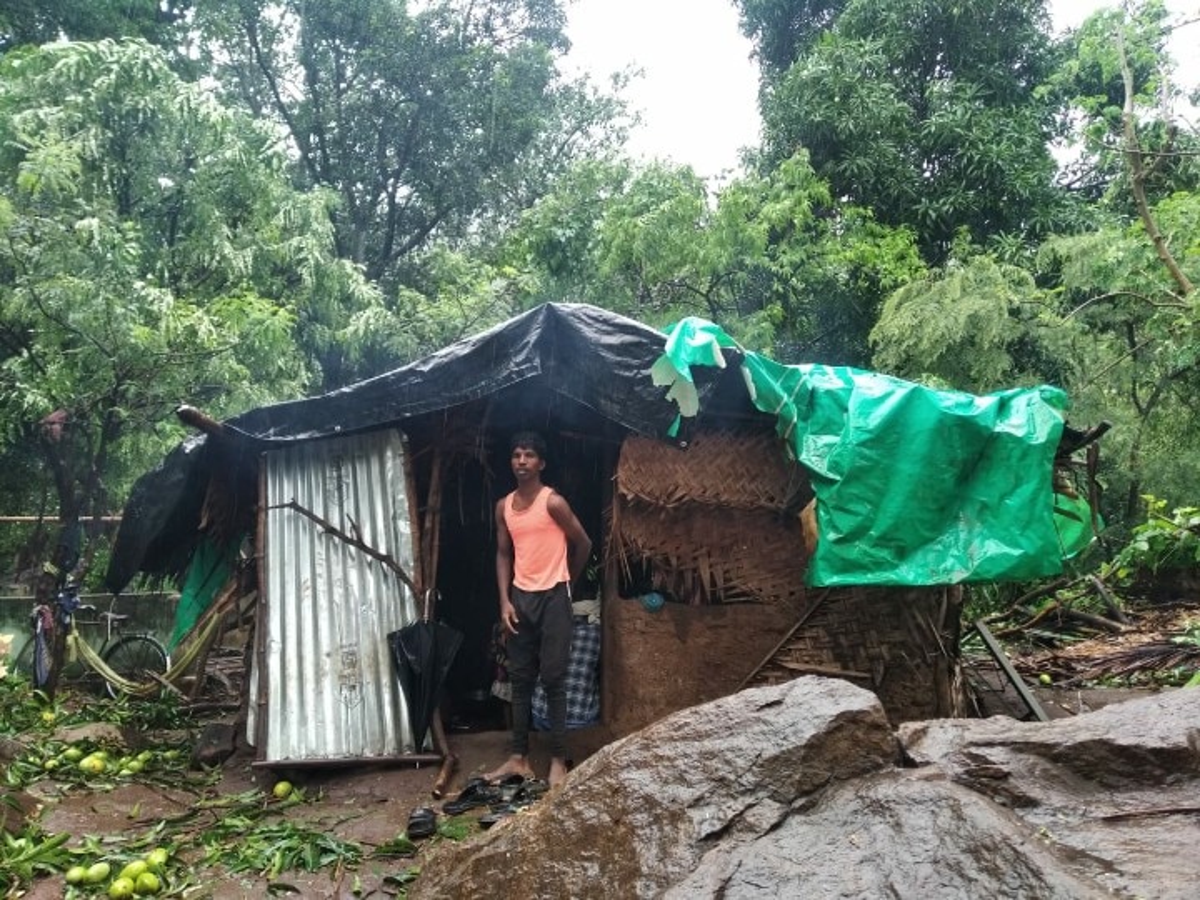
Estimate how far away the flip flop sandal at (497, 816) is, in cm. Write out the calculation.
Edge pixels: (480, 827), (521, 804)
Real size ≈ 23.7 cm
Apparent size = √((521 - 480)² + (827 - 804)²) = 47 px
Focal length ≈ 910 px
Depth = focal length · real size / apparent size = 910 · 23.7 / 47 = 458.9 cm
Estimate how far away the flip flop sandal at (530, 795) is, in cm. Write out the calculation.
Edge pixels: (512, 802), (545, 783)
Real size ≈ 20.2 cm
Apparent size = √((545 - 512)² + (802 - 783)²) = 38 px
Depth = focal length · real size / apparent size = 910 · 20.2 / 38 = 483.7 cm
